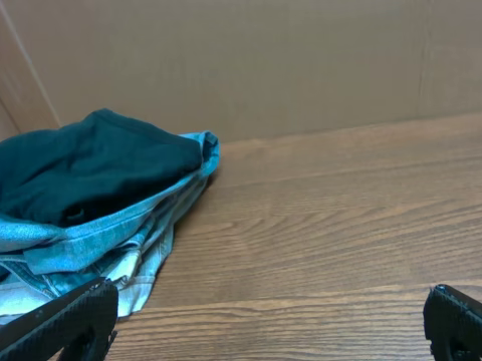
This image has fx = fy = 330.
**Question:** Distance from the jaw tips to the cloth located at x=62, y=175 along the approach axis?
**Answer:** Around 7.9 in

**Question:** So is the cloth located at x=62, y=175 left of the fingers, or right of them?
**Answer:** Left

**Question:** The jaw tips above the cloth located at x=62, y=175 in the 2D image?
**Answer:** No

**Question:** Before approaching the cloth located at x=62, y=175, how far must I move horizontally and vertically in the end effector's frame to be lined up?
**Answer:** Left by 7.8 in / down by 2.2 in

